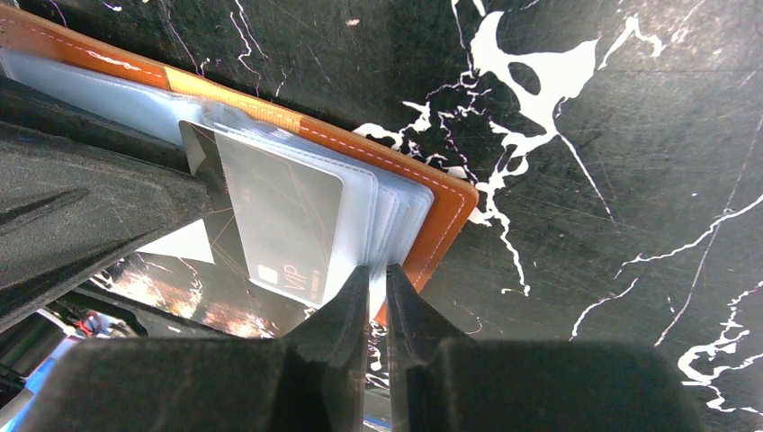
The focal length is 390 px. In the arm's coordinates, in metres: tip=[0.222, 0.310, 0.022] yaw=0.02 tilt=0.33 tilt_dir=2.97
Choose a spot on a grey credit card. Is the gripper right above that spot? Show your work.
Grey credit card: pixel (276, 197)
Where the gripper would land: (385, 250)
Error right in the image ≈ -0.035 m
Error up in the image ≈ 0.029 m
Image right, in the arm's axes = (cos(yaw), sin(yaw)) = (cos(0.02), sin(0.02)) = (1.000, 0.020)
Image up, in the arm's axes = (-sin(yaw), cos(yaw)) = (-0.020, 1.000)
Move = error right × image right + error up × image up = -0.035 × (1.000, 0.020) + 0.029 × (-0.020, 1.000) = (-0.036, 0.028) m
Goal = tip + move = (0.222, 0.310) + (-0.036, 0.028) = (0.186, 0.338) m
Distance to move = √((-0.036)² + 0.028²) = 0.046 m
Lined up (within 0.02 m)? 0.046 ≥ 0.02, so no
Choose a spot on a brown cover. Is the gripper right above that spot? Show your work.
Brown cover: pixel (35, 36)
Where the gripper would land: (385, 250)
Error right in the image ≈ -0.111 m
Error up in the image ≈ 0.073 m
Image right, in the arm's axes = (cos(yaw), sin(yaw)) = (cos(0.02), sin(0.02)) = (1.000, 0.020)
Image up, in the arm's axes = (-sin(yaw), cos(yaw)) = (-0.020, 1.000)
Move = error right × image right + error up × image up = -0.111 × (1.000, 0.020) + 0.073 × (-0.020, 1.000) = (-0.112, 0.071) m
Goal = tip + move = (0.222, 0.310) + (-0.112, 0.071) = (0.110, 0.381) m
Distance to move = √((-0.112)² + 0.071²) = 0.133 m
Lined up (within 0.02 m)? 0.133 ≥ 0.02, so no
